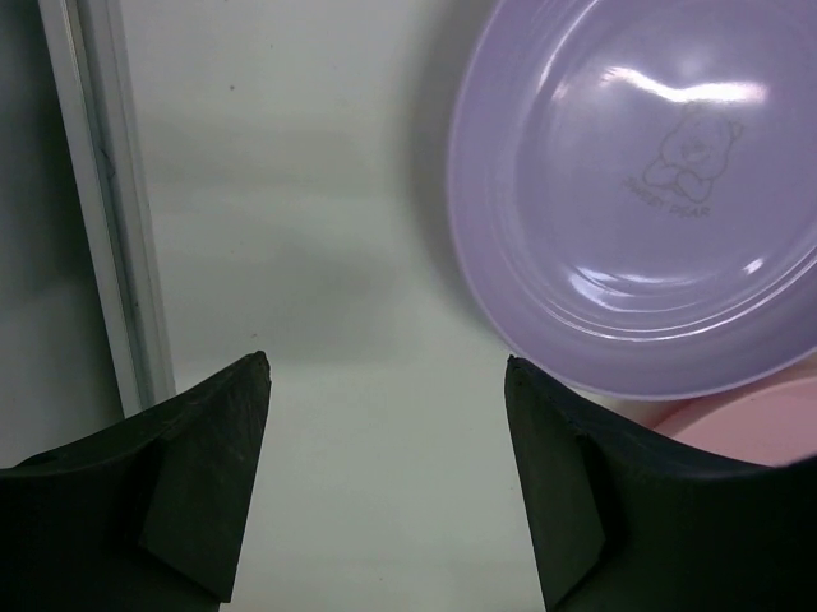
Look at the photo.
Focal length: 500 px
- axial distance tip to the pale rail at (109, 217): 78 millimetres.
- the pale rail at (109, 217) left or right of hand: Left.
